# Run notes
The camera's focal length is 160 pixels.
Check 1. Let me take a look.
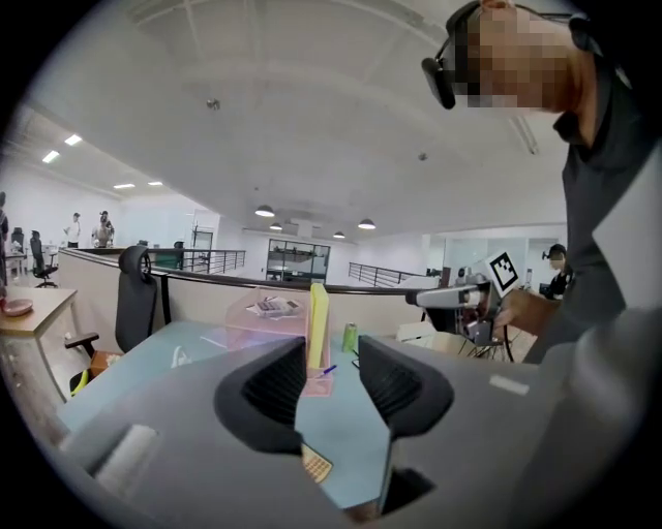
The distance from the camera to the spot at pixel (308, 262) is 707 cm.
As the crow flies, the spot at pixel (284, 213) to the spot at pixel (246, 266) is 295 cm.
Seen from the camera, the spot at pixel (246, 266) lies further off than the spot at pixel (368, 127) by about 441 cm.
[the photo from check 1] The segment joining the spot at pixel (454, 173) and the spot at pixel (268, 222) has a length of 677 cm.
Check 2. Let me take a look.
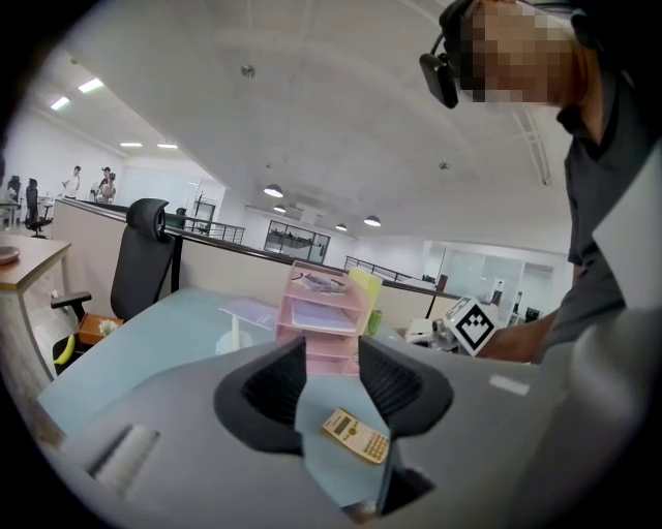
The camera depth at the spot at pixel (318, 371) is 42 cm.
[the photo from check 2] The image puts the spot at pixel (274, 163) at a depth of 402 cm.
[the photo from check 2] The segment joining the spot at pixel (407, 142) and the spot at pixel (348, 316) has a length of 324 cm.
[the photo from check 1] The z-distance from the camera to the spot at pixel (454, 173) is 255 cm.
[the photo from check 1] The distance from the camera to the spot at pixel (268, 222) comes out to 654 cm.
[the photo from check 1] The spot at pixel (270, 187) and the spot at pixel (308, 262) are 368 cm apart.
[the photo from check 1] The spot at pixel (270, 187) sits 438 cm from the camera.
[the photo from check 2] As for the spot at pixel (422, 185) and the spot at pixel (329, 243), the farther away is the spot at pixel (329, 243).
